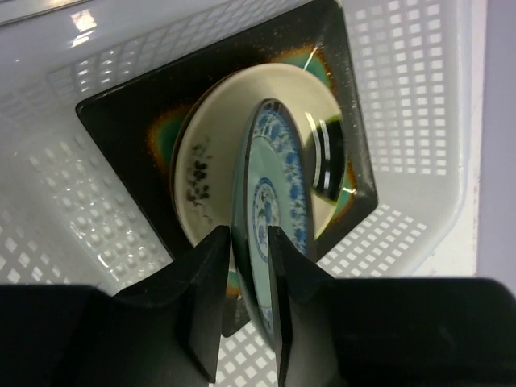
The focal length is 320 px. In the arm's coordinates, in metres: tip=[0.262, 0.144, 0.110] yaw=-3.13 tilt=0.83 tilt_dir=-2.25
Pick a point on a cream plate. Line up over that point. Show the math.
Cream plate: pixel (210, 161)
Spot straight below the gripper: (247, 232)
Error right in the image: about 0.010 m, ignoring height (the point only appears left of the landing spot because of the viewpoint)
Error up in the image: about 0.025 m
Image right, in the arm's axes = (cos(yaw), sin(yaw)) = (cos(-3.13), sin(-3.13)) = (-1.000, -0.012)
Image up, in the arm's axes = (-sin(yaw), cos(yaw)) = (0.012, -1.000)
Move = error right * image right + error up * image up = 0.010 * (-1.000, -0.012) + 0.025 * (0.012, -1.000) = (-0.010, -0.025) m
Goal = tip + move = (0.262, 0.144) + (-0.010, -0.025) = (0.252, 0.119) m
Length of the move = sqrt((-0.010)^2 + (-0.025)^2) = 0.027 m
Already lined up (within 0.02 m)? 0.027 >= 0.02, so no
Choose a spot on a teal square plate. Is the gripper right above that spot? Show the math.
Teal square plate: pixel (121, 121)
Spot straight below the gripper: (247, 232)
Error right in the image: about -0.036 m
Error up in the image: about 0.050 m
Image right, in the arm's axes = (cos(yaw), sin(yaw)) = (cos(-3.13), sin(-3.13)) = (-1.000, -0.012)
Image up, in the arm's axes = (-sin(yaw), cos(yaw)) = (0.012, -1.000)
Move = error right * image right + error up * image up = -0.036 * (-1.000, -0.012) + 0.050 * (0.012, -1.000) = (0.037, -0.050) m
Goal = tip + move = (0.262, 0.144) + (0.037, -0.050) = (0.299, 0.094) m
Length of the move = sqrt(0.037^2 + (-0.050)^2) = 0.062 m
Lined up (within 0.02 m)? 0.062 >= 0.02, so no
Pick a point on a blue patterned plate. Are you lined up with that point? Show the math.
Blue patterned plate: pixel (278, 185)
Spot straight below the gripper: (247, 232)
Error right in the image: about 0.050 m
Error up in the image: about 0.006 m
Image right, in the arm's axes = (cos(yaw), sin(yaw)) = (cos(-3.13), sin(-3.13)) = (-1.000, -0.012)
Image up, in the arm's axes = (-sin(yaw), cos(yaw)) = (0.012, -1.000)
Move = error right * image right + error up * image up = 0.050 * (-1.000, -0.012) + 0.006 * (0.012, -1.000) = (-0.050, -0.007) m
Goal = tip + move = (0.262, 0.144) + (-0.050, -0.007) = (0.212, 0.137) m
Length of the move = sqrt((-0.050)^2 + (-0.007)^2) = 0.050 m
Lined up (within 0.02 m)? 0.050 >= 0.02, so no
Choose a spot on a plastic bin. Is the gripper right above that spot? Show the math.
Plastic bin: pixel (403, 81)
Spot straight below the gripper: (247, 232)
Error right in the image: about 0.191 m
Error up in the image: about 0.079 m
Image right, in the arm's axes = (cos(yaw), sin(yaw)) = (cos(-3.13), sin(-3.13)) = (-1.000, -0.012)
Image up, in the arm's axes = (-sin(yaw), cos(yaw)) = (0.012, -1.000)
Move = error right * image right + error up * image up = 0.191 * (-1.000, -0.012) + 0.079 * (0.012, -1.000) = (-0.190, -0.081) m
Goal = tip + move = (0.262, 0.144) + (-0.190, -0.081) = (0.072, 0.063) m
Length of the move = sqrt((-0.190)^2 + (-0.081)^2) = 0.207 m
Lined up (within 0.02 m)? 0.207 >= 0.02, so no
